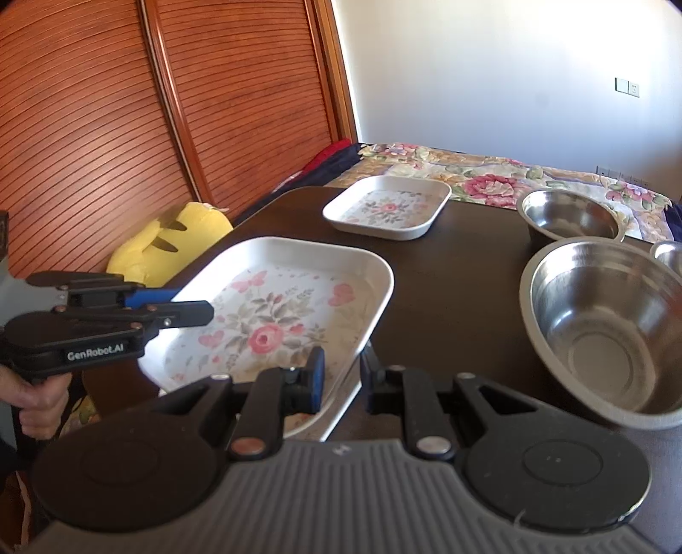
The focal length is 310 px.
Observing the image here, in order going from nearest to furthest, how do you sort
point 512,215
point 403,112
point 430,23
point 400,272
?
point 400,272 → point 512,215 → point 430,23 → point 403,112

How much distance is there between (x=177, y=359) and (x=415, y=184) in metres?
0.393

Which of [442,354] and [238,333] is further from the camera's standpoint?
[442,354]

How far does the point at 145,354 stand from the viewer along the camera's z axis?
0.161m

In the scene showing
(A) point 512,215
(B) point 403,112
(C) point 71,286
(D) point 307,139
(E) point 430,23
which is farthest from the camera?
(B) point 403,112

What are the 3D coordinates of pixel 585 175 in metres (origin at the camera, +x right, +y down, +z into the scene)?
(0.996, -0.425, 0.960)

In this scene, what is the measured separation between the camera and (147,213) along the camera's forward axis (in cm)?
76.6

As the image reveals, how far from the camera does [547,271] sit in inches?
7.96

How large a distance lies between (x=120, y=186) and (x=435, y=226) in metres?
0.801

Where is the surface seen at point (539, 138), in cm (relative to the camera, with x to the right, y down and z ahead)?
(123.8, -88.9, 156.2)

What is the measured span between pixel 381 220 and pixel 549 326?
0.820 feet

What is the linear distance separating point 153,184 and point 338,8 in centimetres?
200.0

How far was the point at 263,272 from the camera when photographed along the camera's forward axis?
0.220 meters

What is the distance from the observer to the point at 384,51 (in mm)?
1763

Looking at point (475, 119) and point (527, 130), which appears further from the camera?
point (475, 119)

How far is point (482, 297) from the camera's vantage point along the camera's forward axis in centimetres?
26.6

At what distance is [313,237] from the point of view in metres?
0.403

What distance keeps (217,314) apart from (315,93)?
1242 mm

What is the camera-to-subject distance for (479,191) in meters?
1.008

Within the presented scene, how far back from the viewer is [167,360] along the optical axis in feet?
0.556

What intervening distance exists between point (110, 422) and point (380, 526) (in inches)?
2.47

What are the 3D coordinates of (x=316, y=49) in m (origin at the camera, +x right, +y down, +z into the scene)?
(-0.109, -0.955, 1.056)

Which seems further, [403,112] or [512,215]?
[403,112]
